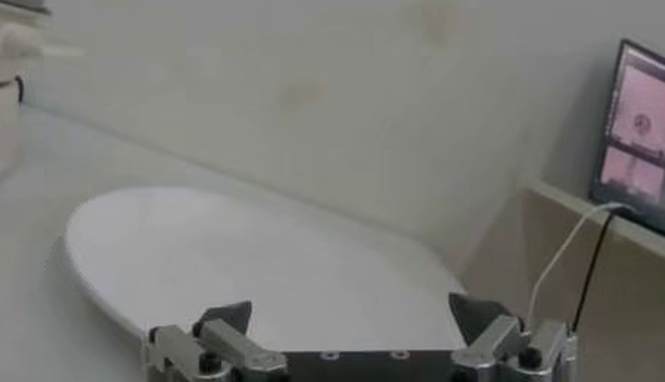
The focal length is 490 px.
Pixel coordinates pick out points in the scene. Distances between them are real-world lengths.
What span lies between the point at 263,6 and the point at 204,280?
450 millimetres

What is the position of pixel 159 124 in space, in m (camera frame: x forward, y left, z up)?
(0.697, 0.248, 0.095)

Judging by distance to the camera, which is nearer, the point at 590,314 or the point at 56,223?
the point at 56,223

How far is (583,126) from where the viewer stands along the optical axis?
79.1cm

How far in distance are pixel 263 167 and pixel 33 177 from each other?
13.01 inches

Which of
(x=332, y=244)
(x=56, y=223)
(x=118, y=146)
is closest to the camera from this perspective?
(x=56, y=223)

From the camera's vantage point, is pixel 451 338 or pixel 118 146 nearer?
pixel 451 338

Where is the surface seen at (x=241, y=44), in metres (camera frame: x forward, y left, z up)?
(0.690, 0.130, 0.207)

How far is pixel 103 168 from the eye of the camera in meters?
0.545

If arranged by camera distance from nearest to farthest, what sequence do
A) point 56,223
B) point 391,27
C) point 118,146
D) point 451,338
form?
1. point 56,223
2. point 451,338
3. point 118,146
4. point 391,27

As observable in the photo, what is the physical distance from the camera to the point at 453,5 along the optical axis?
71.7cm

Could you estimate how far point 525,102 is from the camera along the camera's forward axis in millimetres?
768

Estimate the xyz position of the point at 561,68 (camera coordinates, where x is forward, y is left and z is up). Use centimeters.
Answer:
(76.3, -35.9, 19.2)

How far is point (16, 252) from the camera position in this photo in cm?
32.5

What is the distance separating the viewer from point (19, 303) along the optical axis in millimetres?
279

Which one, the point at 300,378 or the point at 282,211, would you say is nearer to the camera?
the point at 300,378

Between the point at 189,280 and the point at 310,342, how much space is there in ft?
0.339

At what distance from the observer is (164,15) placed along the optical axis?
2.192 ft

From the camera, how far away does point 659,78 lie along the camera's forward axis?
75.0 cm

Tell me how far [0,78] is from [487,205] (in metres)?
0.677

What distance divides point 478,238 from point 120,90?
59.8 cm

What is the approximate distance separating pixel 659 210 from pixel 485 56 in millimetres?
349

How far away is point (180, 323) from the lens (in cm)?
30.5
